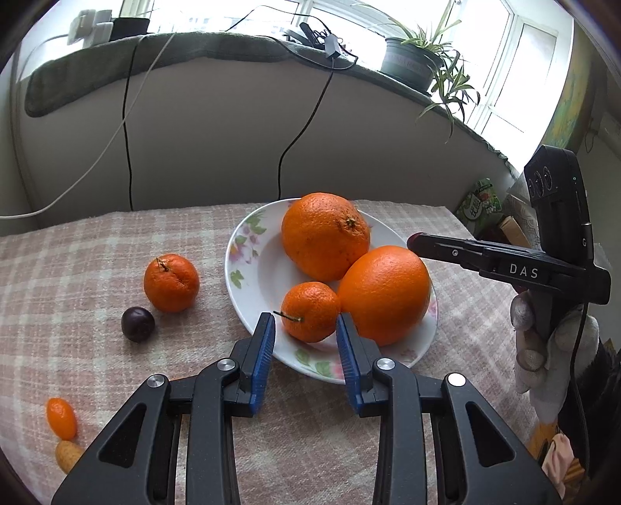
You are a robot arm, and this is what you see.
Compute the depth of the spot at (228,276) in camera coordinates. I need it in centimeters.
14.8 cm
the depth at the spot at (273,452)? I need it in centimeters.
10.7 cm
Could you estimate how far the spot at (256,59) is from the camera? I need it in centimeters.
23.6 cm
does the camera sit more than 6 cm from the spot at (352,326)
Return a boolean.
true
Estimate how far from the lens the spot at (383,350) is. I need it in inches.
6.0 in
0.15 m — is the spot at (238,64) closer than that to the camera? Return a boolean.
false
